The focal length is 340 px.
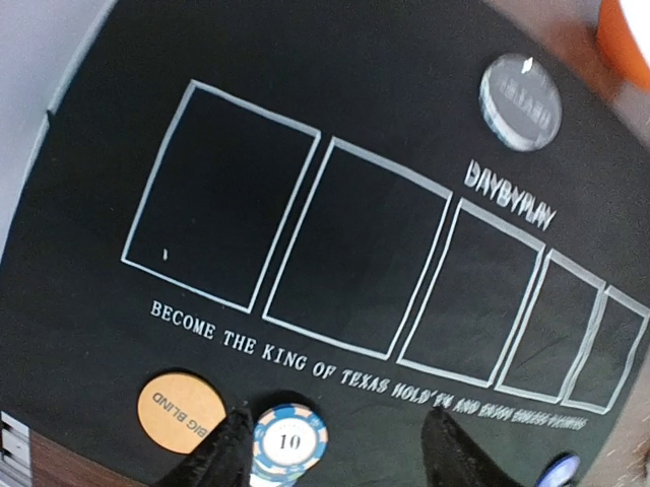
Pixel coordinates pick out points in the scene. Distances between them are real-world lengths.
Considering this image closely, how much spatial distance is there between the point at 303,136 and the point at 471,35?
0.129 meters

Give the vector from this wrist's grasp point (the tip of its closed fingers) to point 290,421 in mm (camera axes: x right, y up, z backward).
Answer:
(-24, -34, -66)

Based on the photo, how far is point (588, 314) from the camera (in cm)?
20.3

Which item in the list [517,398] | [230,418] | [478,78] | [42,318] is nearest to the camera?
[230,418]

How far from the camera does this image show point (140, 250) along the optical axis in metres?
0.149

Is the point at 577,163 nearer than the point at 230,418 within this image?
No

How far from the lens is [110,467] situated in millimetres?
146

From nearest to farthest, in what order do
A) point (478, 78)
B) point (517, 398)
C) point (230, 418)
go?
point (230, 418), point (478, 78), point (517, 398)

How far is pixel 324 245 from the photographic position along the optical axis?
0.168 metres

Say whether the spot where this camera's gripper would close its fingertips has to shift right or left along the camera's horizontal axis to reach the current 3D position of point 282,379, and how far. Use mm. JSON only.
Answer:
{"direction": "left", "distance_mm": 28}

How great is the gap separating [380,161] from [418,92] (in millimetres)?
47

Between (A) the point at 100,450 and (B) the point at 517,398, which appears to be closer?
(A) the point at 100,450

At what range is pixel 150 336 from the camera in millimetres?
152

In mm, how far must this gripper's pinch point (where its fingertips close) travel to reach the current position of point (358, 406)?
91

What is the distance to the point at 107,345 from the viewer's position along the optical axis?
0.478 ft

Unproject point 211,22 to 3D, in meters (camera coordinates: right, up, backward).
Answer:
(-0.065, 0.121, -0.144)

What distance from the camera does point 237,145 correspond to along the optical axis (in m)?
0.155

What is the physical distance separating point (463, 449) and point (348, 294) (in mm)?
110

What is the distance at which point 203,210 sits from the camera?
0.507 feet

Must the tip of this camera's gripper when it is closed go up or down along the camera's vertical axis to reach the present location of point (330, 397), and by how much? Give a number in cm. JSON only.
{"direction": "down", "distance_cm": 2.5}

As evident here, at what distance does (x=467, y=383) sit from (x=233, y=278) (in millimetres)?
150

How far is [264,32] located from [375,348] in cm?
17.7

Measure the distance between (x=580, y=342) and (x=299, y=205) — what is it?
0.728 feet

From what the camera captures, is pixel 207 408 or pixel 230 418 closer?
pixel 230 418

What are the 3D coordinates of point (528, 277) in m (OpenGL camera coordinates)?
(0.122, -0.015, -0.192)

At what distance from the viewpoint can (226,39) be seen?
14.7 centimetres

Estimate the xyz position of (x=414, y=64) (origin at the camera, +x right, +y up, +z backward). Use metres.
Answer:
(0.045, 0.106, -0.169)
